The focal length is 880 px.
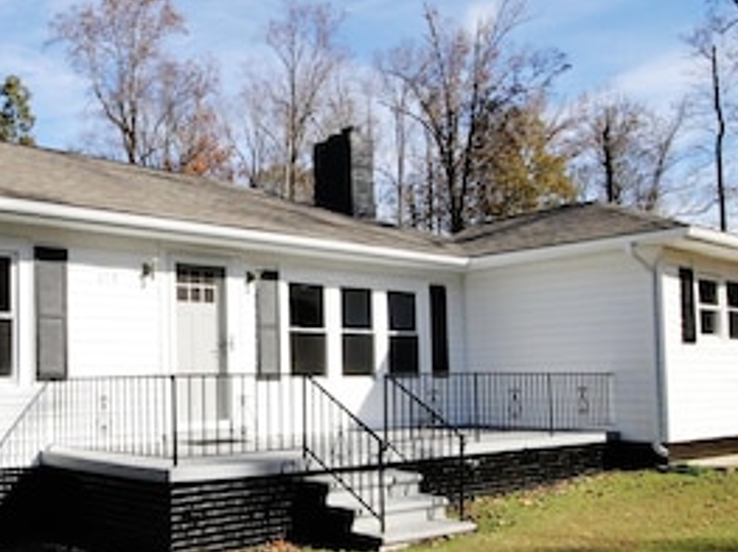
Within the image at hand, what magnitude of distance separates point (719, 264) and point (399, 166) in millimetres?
19691

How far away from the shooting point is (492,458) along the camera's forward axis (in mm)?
10157

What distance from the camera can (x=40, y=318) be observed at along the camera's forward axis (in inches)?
324

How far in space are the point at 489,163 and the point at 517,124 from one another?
5.41 feet

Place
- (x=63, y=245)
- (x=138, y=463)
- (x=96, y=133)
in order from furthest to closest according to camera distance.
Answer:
(x=96, y=133) > (x=63, y=245) > (x=138, y=463)

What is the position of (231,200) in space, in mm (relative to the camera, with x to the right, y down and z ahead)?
(-1980, -1072, 12477)

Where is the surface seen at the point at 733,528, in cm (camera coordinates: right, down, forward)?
(320, 227, 830)

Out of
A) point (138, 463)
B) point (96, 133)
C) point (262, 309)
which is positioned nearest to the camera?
point (138, 463)

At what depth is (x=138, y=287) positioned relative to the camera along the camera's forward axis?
931 centimetres

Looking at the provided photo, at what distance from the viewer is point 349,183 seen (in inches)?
621

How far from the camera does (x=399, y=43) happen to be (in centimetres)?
2975

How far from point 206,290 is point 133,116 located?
19.1 metres

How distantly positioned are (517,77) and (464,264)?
57.2 feet

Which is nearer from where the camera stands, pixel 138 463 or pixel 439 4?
pixel 138 463

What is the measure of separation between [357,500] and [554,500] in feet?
10.1

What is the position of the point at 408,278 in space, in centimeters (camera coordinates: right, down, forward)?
(51, 5, 1276)

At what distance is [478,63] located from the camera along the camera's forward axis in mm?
29039

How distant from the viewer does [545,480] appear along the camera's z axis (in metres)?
10.9

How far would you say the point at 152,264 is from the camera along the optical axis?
9.46m

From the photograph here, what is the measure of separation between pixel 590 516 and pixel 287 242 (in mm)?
4445

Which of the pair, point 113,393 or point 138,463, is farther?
point 113,393

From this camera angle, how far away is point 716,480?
11014 mm

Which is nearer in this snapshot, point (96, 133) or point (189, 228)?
point (189, 228)
